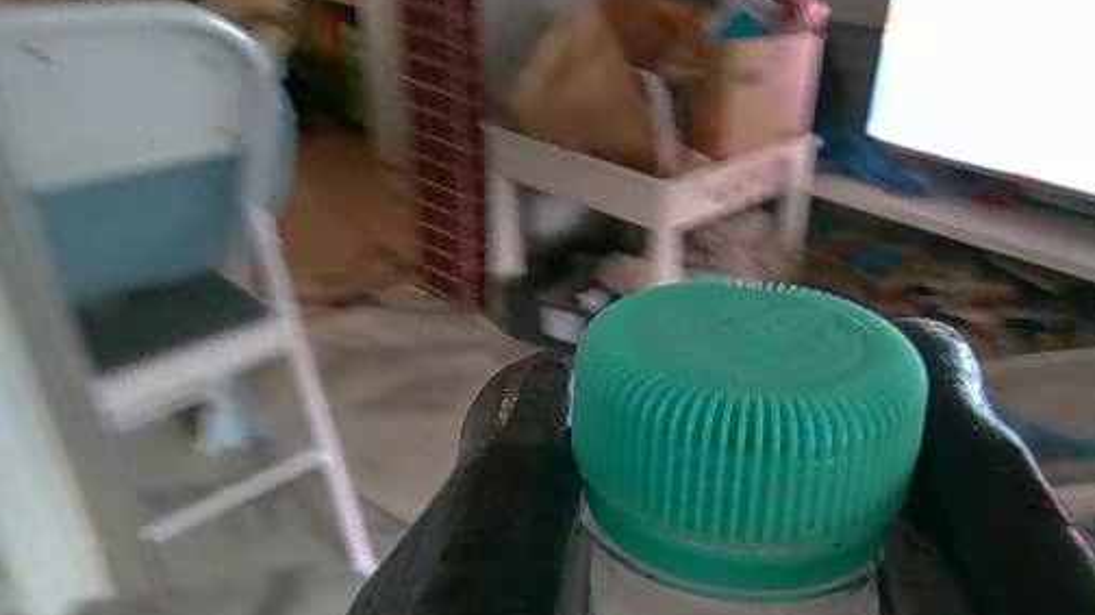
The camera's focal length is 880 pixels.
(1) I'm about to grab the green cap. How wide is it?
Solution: 2.8 cm
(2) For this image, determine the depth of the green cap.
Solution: 6.6 cm
